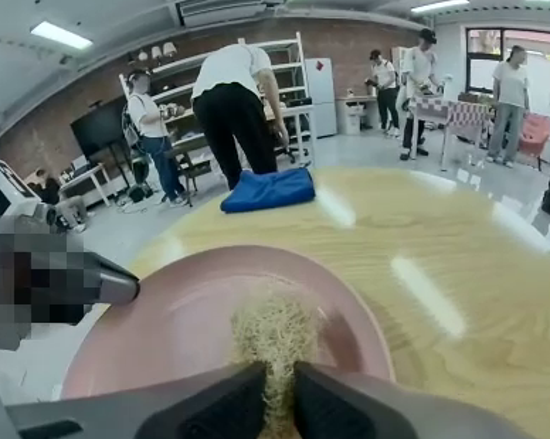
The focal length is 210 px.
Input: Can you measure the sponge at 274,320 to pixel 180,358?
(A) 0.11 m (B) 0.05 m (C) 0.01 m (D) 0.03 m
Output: (A) 0.11 m
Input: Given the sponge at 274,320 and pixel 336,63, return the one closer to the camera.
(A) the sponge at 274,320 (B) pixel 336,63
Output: (A) the sponge at 274,320
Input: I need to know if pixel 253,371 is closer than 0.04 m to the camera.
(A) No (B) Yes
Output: (A) No
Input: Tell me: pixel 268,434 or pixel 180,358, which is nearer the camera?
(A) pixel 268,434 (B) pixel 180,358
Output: (A) pixel 268,434
